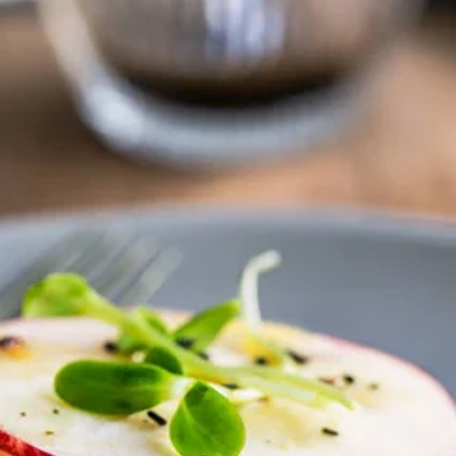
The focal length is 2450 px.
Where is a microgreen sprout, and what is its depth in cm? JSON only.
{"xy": [177, 364], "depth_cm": 33.2}
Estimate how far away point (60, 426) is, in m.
0.324
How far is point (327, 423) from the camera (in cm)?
33.0
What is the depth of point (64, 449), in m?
0.318
